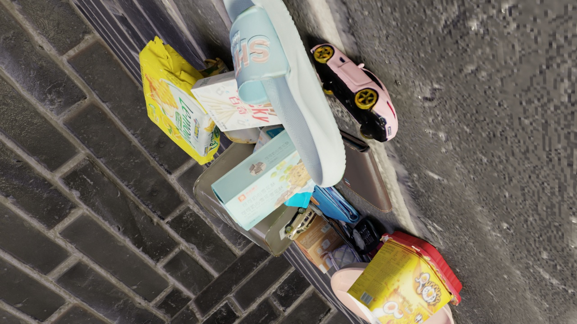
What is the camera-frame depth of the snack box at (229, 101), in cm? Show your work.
Edges: (190, 90), (281, 123)
Physical size across the line of sight ≈ 13.5 cm
Size in pixels = √((281 − 190)² + (123 − 90)²) = 97 px
Focal length ≈ 410 px
Depth = focal length × physical size ÷ size in pixels = 410 × 13.5 ÷ 97 = 57.1 cm
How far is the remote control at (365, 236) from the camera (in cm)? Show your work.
Edges: (357, 223), (373, 250)
Physical size across the line of sight ≈ 5.7 cm
Size in pixels = √((373 − 357)² + (250 − 223)²) = 31 px
Depth = focal length × physical size ÷ size in pixels = 410 × 5.7 ÷ 31 = 75.4 cm
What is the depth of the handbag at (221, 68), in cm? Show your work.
Edges: (204, 60), (248, 143)
Physical size across the line of sight ≈ 16.9 cm
Size in pixels = √((248 − 204)² + (143 − 60)²) = 94 px
Depth = focal length × physical size ÷ size in pixels = 410 × 16.9 ÷ 94 = 73.7 cm
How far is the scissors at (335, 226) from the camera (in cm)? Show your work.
Edges: (309, 202), (360, 256)
Physical size across the line of sight ≈ 15.5 cm
Size in pixels = √((360 − 309)² + (256 − 202)²) = 74 px
Depth = focal length × physical size ÷ size in pixels = 410 × 15.5 ÷ 74 = 85.9 cm
